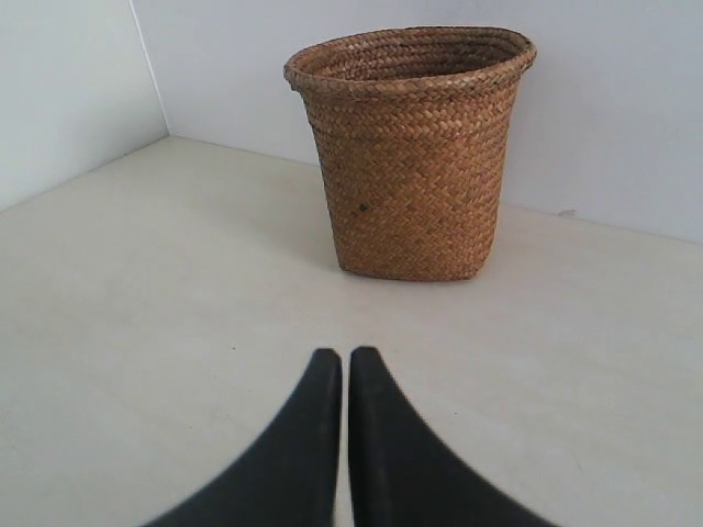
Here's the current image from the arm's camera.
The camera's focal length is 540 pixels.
> camera to the point at (91,180) distance pls
Answer in cm.
101.8
> camera to the side wall at (66,89) distance pls
Answer in cm. Answer missing if you can't see it.
97.3
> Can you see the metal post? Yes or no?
no
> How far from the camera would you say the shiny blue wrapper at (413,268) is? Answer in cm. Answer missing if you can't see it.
missing
